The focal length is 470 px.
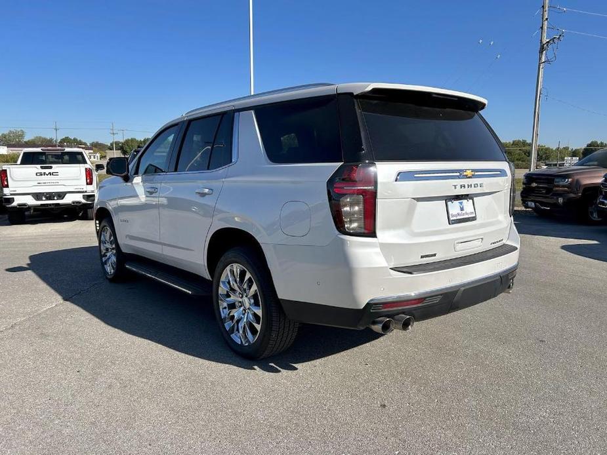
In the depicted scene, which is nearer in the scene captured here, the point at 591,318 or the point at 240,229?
the point at 240,229

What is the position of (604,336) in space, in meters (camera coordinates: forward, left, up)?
(4.05, -2.60, -0.94)

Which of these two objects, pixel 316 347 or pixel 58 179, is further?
pixel 58 179

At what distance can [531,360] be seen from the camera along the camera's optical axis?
11.8ft

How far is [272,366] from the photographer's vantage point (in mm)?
3543

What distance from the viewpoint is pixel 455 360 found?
3.61m

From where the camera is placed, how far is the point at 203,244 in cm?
401

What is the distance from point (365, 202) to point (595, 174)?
410 inches

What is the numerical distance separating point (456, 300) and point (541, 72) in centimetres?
2065

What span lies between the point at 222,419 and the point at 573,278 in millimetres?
5113

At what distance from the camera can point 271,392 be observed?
10.3ft

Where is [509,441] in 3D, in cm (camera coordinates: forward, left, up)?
(257, -113, -117)

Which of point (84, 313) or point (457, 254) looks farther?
point (84, 313)

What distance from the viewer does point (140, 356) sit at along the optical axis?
3742 millimetres

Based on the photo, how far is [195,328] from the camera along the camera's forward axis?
14.3 ft

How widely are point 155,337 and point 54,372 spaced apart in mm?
861

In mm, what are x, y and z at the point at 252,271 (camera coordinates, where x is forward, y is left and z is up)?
(3400, 366, -316)

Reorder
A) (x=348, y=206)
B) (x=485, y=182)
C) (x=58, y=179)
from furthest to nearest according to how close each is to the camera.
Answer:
1. (x=58, y=179)
2. (x=485, y=182)
3. (x=348, y=206)

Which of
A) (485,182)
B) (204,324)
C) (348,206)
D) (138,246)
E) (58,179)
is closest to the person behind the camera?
(348,206)

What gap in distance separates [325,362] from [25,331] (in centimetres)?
282

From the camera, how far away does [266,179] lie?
132 inches

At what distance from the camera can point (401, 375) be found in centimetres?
336

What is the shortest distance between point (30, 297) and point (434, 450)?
477 cm
